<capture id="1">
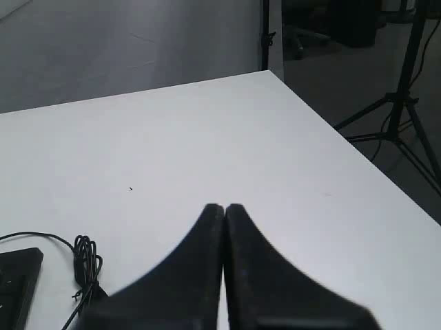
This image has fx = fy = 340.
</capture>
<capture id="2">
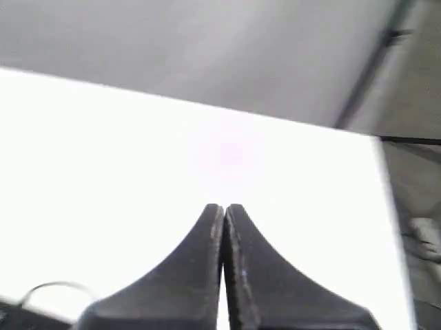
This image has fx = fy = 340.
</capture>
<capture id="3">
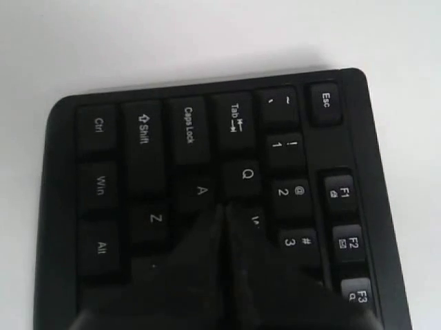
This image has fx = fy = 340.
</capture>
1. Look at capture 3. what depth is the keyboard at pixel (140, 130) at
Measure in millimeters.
139
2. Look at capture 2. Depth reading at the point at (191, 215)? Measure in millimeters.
468
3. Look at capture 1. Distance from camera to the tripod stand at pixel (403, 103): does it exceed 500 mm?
yep
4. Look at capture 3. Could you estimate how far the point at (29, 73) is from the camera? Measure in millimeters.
163
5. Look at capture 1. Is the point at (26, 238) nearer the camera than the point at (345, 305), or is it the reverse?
point at (345, 305)
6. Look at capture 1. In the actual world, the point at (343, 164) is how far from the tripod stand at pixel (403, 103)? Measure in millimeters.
859
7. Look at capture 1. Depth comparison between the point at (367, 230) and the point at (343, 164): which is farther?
point at (343, 164)
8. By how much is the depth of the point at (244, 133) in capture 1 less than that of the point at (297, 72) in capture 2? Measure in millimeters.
453
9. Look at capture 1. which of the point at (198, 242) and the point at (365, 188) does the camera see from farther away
point at (365, 188)
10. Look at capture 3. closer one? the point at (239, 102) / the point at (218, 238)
point at (218, 238)
